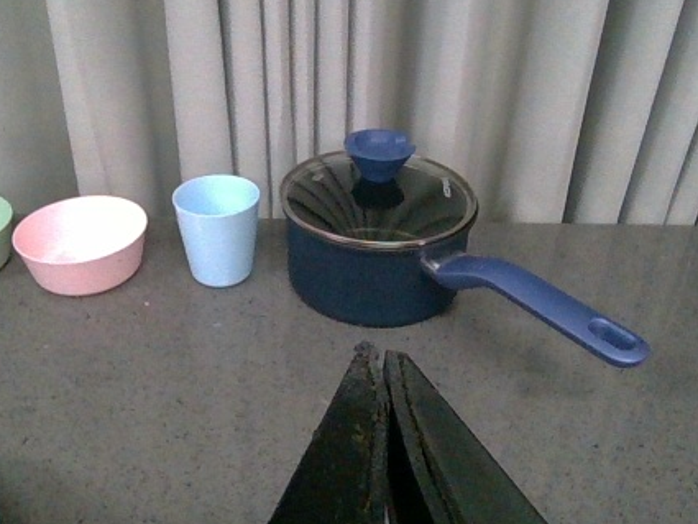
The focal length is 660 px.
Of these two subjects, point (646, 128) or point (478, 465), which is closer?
point (478, 465)

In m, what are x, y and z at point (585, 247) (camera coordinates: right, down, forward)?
(0.242, -0.016, 0.686)

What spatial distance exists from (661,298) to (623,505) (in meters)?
0.255

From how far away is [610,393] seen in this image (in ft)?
1.642

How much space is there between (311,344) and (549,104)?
13.21 inches

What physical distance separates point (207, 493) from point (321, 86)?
0.374 metres

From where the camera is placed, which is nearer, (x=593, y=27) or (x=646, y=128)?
(x=593, y=27)

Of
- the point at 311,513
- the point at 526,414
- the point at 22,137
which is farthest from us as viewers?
the point at 22,137

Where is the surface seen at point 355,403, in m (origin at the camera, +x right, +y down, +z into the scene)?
(0.001, 0.018, 0.085)

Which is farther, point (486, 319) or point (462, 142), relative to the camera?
point (462, 142)

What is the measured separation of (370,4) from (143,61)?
0.740 ft

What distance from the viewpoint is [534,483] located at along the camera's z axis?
426 mm

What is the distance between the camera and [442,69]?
618 millimetres

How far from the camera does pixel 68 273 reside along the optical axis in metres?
0.543

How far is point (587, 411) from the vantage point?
0.484m

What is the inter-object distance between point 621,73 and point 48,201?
1.996ft

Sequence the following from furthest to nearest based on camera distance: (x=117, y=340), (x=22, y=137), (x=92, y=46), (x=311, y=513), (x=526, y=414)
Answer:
(x=22, y=137), (x=92, y=46), (x=117, y=340), (x=526, y=414), (x=311, y=513)

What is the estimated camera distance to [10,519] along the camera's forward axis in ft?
1.245

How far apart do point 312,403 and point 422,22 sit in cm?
37.1

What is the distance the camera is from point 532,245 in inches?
27.03

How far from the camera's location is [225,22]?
57.5 centimetres

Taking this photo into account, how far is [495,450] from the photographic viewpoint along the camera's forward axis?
0.448 m

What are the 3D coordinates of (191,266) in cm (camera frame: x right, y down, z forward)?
(-14.5, 0.4, 59.5)
